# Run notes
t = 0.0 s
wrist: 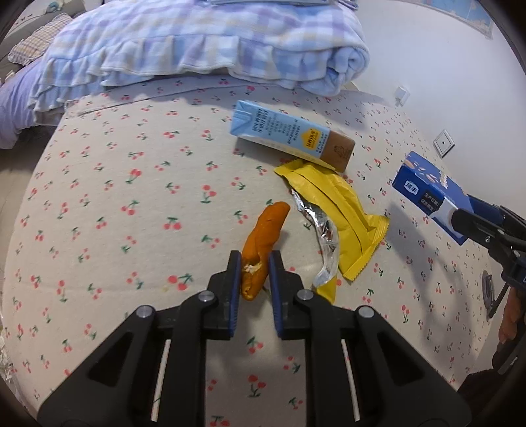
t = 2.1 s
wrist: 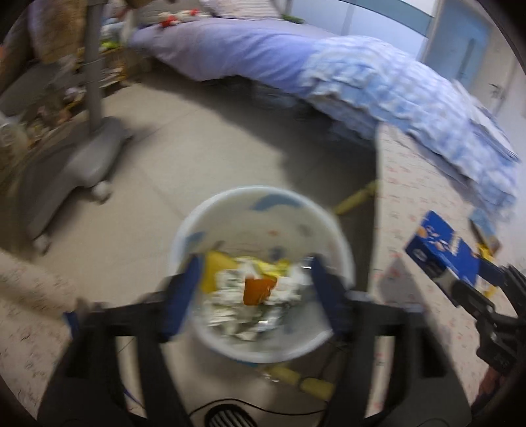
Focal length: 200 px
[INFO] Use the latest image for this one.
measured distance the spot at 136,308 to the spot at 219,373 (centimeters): 43
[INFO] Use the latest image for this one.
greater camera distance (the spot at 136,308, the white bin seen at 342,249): white bin seen at 342,249
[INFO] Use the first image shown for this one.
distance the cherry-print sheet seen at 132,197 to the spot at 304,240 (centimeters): 16
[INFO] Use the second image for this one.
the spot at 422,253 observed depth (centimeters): 13
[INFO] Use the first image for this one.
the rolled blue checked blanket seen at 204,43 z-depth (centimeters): 19
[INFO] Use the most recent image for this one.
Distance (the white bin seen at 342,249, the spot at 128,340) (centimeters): 51
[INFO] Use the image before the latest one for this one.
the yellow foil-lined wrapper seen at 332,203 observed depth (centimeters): 17
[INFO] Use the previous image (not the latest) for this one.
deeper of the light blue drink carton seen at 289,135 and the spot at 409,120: spot at 409,120
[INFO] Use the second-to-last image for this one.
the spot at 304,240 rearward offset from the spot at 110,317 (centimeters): 6
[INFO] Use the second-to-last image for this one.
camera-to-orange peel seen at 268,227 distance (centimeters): 13
